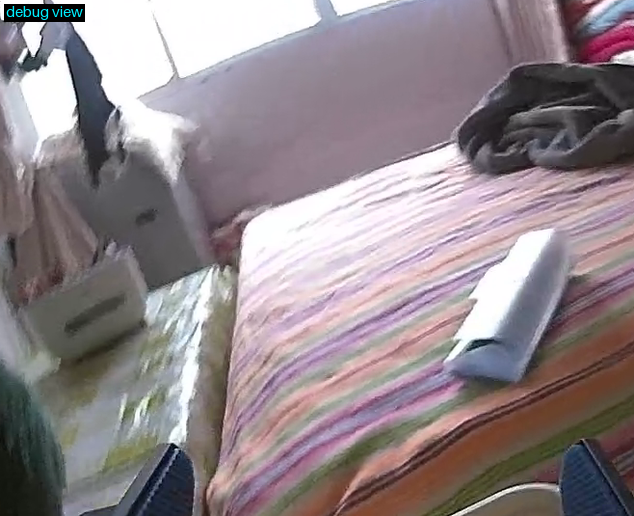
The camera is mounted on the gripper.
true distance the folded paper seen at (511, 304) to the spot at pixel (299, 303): 0.35m.
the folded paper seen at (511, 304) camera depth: 0.35m.
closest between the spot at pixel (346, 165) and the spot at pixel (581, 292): The spot at pixel (581, 292).
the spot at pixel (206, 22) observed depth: 2.68m.
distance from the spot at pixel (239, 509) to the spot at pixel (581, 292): 0.28m.
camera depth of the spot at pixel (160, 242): 2.25m.
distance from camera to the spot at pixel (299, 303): 0.67m.
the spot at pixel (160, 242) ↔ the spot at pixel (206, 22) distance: 1.16m.
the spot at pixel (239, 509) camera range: 0.35m.
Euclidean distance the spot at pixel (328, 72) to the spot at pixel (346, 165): 0.46m.
